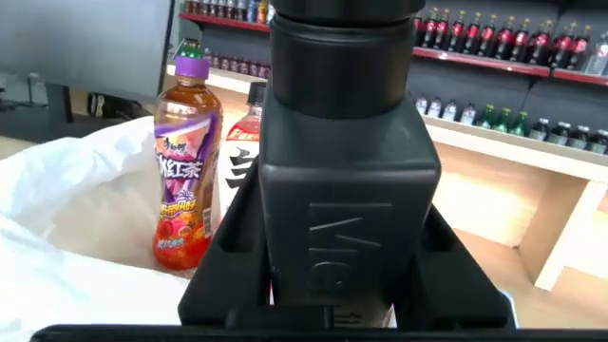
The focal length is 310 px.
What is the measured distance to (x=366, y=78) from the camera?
0.060 meters

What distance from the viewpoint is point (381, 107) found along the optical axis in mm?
65

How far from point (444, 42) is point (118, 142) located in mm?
1697

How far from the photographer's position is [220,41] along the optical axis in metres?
1.964

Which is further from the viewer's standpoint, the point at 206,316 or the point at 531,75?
the point at 531,75

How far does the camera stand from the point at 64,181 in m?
0.258

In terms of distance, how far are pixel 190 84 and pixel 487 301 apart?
0.271m

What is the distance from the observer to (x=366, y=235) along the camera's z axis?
67mm

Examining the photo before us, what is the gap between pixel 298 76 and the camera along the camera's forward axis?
62mm

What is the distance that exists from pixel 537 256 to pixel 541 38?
1.460 m

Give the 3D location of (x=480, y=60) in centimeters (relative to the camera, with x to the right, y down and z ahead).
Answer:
(87.7, -55.1, 151.3)

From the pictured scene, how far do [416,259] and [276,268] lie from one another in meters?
0.035

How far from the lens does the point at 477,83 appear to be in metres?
1.606

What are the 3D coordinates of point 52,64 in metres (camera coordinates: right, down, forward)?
(-0.492, -0.212, 0.603)

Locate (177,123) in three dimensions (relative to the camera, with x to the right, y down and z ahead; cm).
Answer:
(-10.8, -4.1, 26.6)

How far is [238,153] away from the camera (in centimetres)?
23.1

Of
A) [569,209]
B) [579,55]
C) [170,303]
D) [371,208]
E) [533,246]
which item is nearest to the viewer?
[371,208]

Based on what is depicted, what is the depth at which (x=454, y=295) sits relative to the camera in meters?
0.068

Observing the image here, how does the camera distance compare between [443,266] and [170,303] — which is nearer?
[443,266]

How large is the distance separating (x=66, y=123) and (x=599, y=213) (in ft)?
3.182

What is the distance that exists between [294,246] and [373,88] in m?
0.038

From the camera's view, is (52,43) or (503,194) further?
(52,43)

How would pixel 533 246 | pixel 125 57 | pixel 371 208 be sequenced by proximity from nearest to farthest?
pixel 371 208
pixel 533 246
pixel 125 57
